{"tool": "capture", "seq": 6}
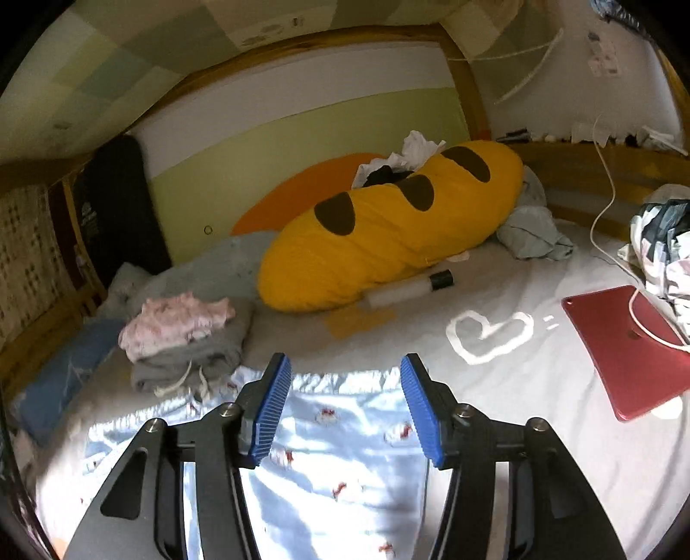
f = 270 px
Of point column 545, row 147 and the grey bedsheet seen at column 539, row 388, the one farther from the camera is point column 545, row 147.
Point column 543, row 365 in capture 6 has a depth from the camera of 24.1 centimetres.
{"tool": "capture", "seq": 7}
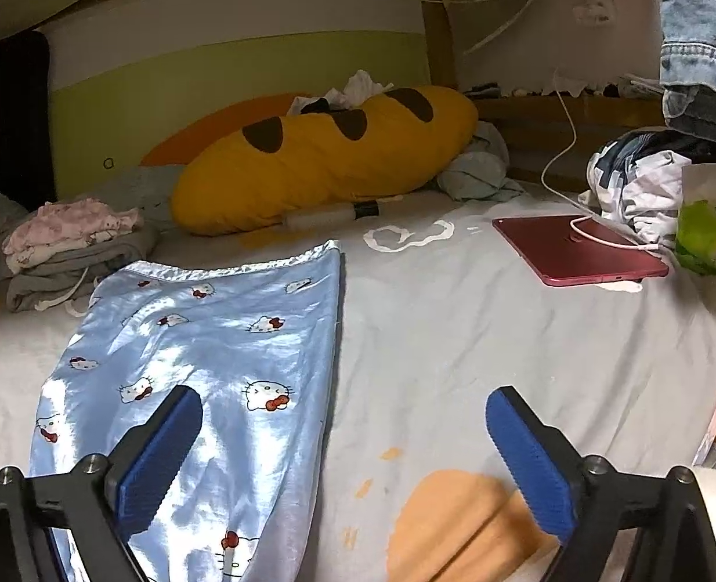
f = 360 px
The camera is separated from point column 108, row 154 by 93.0 centimetres.
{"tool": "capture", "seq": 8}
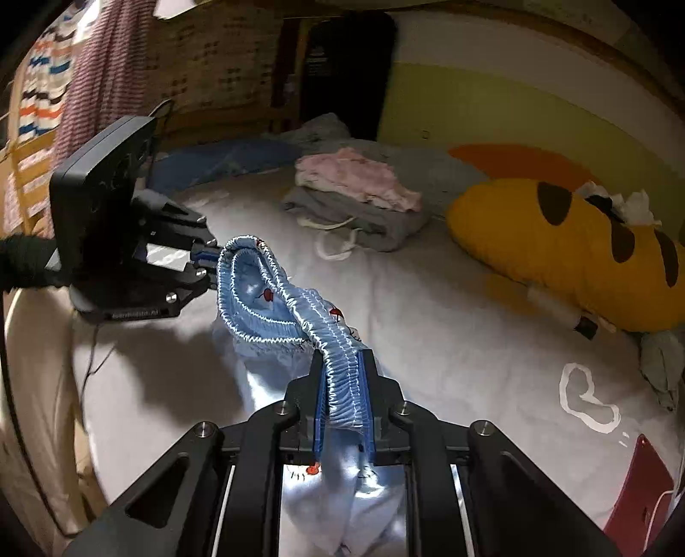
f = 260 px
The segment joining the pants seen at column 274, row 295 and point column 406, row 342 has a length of 19.2 centimetres.
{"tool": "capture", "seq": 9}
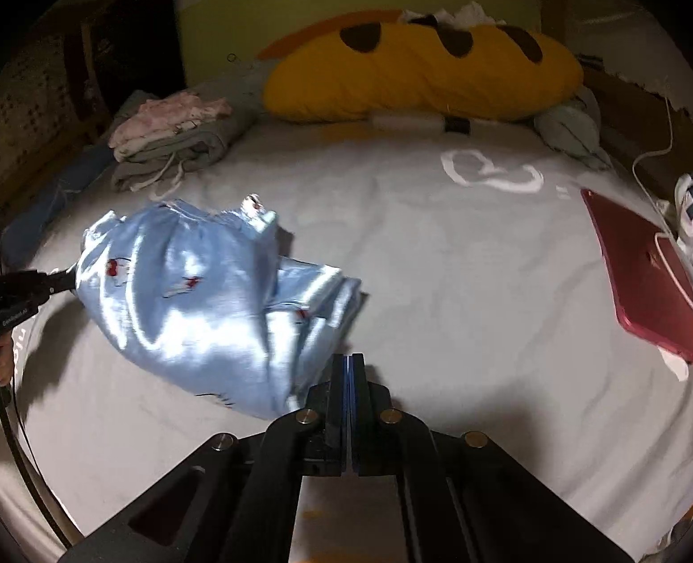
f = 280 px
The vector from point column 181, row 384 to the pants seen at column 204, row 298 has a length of 4.7 centimetres.
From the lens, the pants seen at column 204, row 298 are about 12.2 centimetres away.
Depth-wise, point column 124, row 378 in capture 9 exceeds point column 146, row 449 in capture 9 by 3.2 centimetres.
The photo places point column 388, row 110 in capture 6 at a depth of 90.7 centimetres.
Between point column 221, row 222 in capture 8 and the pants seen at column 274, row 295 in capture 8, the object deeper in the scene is point column 221, row 222 in capture 8.
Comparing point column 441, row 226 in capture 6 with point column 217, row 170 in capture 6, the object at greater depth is point column 217, row 170 in capture 6.
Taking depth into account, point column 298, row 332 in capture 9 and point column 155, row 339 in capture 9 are 7.8 centimetres apart.
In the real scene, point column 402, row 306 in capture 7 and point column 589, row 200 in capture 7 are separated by 53.5 centimetres, point to point.
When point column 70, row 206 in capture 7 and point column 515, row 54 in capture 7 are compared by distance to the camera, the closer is point column 70, row 206 in capture 7.
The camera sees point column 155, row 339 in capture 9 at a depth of 11.4 centimetres.
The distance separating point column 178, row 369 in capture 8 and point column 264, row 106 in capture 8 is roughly 131.9 centimetres.
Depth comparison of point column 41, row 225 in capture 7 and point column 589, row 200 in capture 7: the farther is point column 589, row 200 in capture 7.
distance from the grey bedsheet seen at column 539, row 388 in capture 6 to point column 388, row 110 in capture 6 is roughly 110.1 centimetres
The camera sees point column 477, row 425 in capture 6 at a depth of 6.6 centimetres.
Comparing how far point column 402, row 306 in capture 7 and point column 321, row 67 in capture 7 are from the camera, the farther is point column 321, row 67 in capture 7.
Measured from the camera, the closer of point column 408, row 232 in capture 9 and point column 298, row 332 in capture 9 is point column 298, row 332 in capture 9.
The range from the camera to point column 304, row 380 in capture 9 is 11.3 centimetres.
